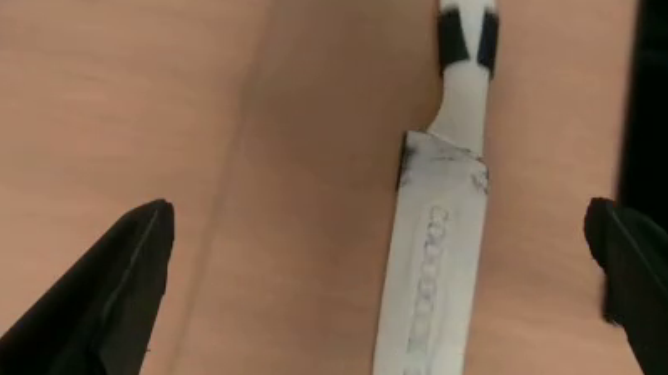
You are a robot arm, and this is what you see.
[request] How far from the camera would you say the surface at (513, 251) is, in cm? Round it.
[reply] 29 cm
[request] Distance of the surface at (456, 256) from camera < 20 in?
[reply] Yes
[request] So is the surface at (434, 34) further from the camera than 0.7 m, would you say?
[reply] No
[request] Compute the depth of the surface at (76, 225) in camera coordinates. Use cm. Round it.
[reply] 29 cm
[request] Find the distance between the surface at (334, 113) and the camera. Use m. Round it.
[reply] 0.31 m
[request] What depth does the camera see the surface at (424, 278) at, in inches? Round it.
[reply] 11 in
